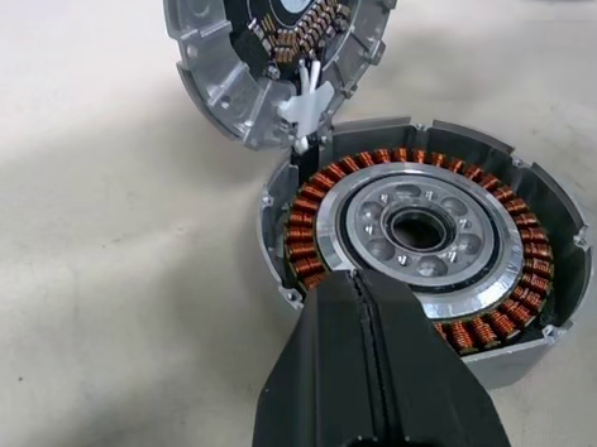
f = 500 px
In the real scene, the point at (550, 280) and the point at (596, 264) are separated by 4.4 cm, point to point.
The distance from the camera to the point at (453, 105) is 22.1 cm.
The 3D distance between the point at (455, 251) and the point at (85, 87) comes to 17.7 cm.
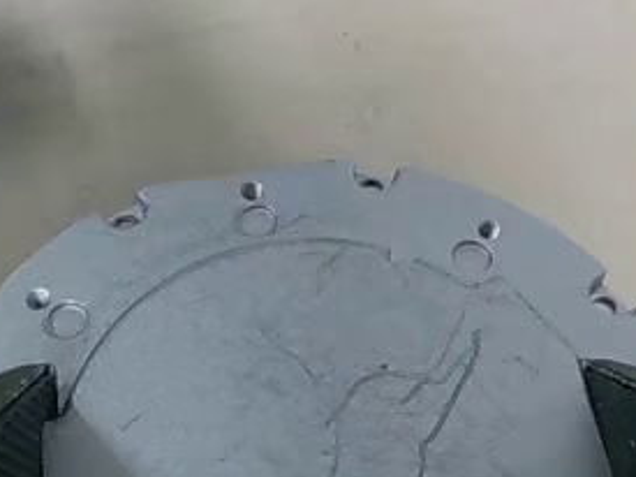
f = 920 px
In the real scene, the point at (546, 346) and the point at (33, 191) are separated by 11.4 cm, point to point.
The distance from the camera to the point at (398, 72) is 20.0 cm.
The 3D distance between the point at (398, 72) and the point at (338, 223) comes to 9.3 cm.
